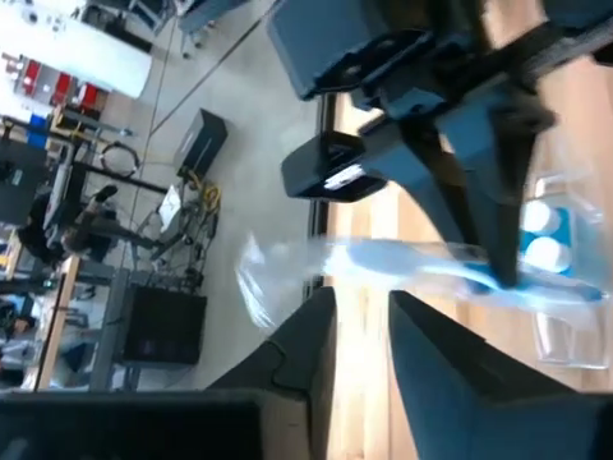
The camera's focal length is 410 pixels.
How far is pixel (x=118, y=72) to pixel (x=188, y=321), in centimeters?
307.2 centimeters

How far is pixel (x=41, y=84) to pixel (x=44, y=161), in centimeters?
177.8 centimeters

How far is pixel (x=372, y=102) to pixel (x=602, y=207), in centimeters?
28.5 centimeters

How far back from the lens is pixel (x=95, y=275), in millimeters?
3264 millimeters

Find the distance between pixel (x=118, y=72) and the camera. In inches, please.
180.0 inches

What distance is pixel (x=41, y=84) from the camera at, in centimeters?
447.6 centimeters

